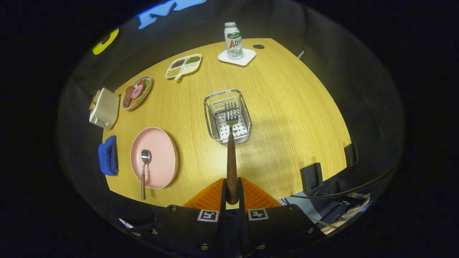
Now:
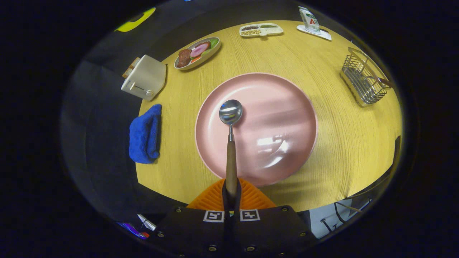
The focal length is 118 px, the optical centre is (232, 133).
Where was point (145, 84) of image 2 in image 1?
[104, 119]
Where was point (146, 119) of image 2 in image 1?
[107, 147]
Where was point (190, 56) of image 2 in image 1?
[131, 96]
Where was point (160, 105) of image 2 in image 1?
[114, 136]
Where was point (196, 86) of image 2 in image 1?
[132, 126]
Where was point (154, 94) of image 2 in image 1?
[110, 125]
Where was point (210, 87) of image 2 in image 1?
[138, 128]
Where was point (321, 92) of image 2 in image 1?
[191, 134]
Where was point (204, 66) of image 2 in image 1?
[138, 108]
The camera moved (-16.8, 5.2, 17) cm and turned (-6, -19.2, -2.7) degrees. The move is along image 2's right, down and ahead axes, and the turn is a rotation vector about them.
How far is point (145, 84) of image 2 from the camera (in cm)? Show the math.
In image 1: (104, 119)
Lens distortion: too large to triangulate
Depth ≈ 28.5 cm
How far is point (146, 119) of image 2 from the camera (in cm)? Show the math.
In image 1: (107, 147)
Lens distortion: too large to triangulate
Depth ≈ 25.3 cm
